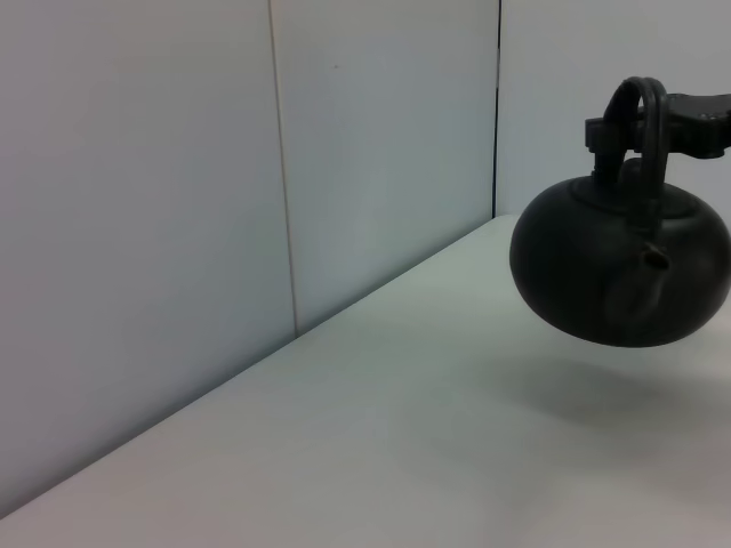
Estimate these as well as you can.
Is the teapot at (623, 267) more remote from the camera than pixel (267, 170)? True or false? false
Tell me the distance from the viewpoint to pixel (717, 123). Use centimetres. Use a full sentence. Seen from the camera, pixel (717, 123) lies at a depth of 35.9 cm.
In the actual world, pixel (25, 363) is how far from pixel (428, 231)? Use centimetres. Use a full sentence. A straight line from pixel (25, 363) to pixel (428, 231) would be 47.3 cm long.
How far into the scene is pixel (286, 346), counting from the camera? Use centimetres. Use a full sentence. The estimated depth of pixel (286, 346) from the camera is 57.6 cm.
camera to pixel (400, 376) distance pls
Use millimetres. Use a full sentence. The distance between the lens and pixel (400, 376) is 518 mm.
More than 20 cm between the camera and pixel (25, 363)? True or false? true
